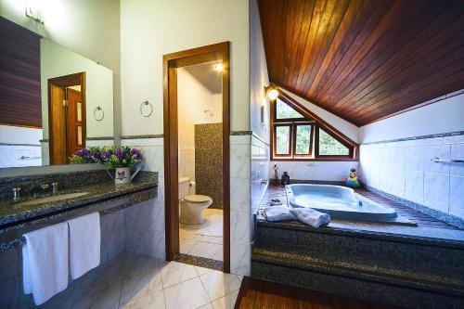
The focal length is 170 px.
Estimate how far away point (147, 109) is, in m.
1.88
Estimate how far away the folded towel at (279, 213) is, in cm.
185.8
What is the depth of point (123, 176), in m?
1.74
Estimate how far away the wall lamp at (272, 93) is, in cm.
344.7
